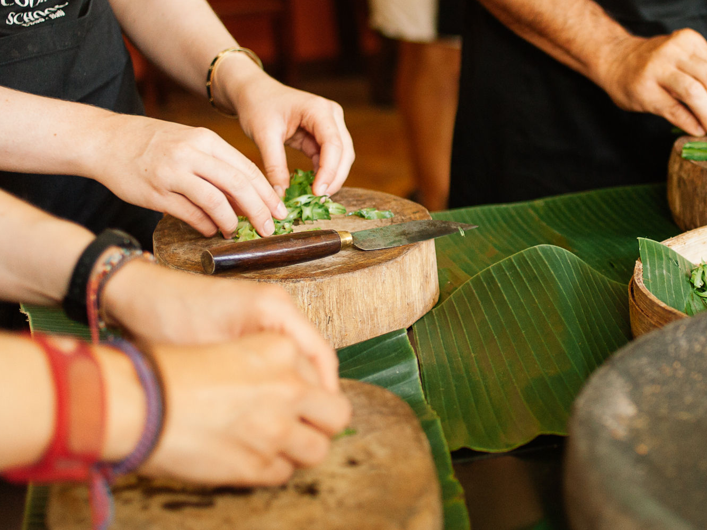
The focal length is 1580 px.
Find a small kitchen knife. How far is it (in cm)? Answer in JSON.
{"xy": [320, 244], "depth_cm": 122.6}
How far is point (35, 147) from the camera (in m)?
1.240
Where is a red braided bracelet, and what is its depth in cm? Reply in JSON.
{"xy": [70, 415], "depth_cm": 78.0}
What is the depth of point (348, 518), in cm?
85.8
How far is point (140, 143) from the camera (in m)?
1.232
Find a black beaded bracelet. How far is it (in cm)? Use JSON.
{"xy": [85, 271], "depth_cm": 95.9}
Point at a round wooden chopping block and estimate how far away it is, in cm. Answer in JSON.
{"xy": [340, 276], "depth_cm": 117.7}
